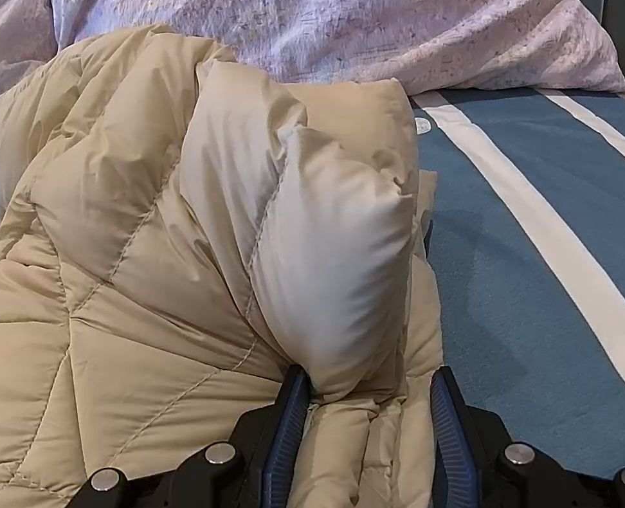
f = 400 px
Pick the nearer of point <372, 380> and point <311, 172>.
The nearer one is point <311, 172>.
Compute the norm of the vector from point <372, 380> to point <250, 88>. A rough figure will do.
approx 3 in
Find the distance between point <349, 186> and the camera. A rough figure will do.
I'd estimate 3 in.
